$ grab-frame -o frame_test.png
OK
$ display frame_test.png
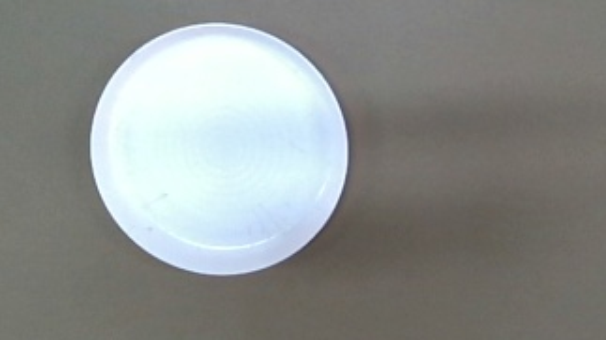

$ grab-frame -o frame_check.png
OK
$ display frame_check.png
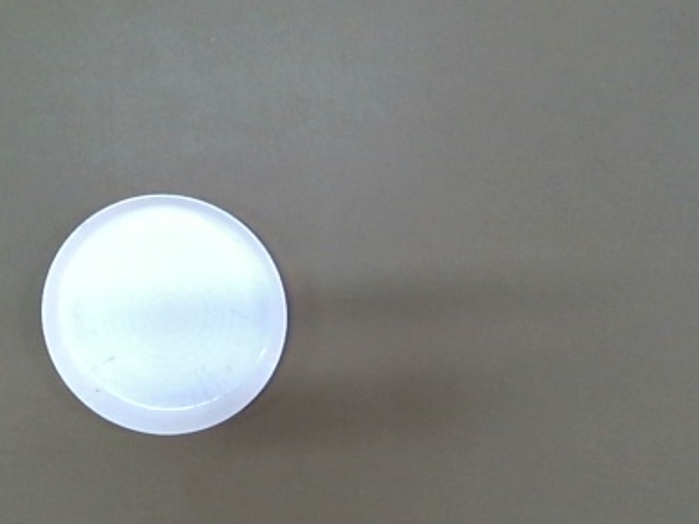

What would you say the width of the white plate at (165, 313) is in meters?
approx. 0.184 meters
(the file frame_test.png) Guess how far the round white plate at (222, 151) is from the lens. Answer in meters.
approx. 0.536 meters
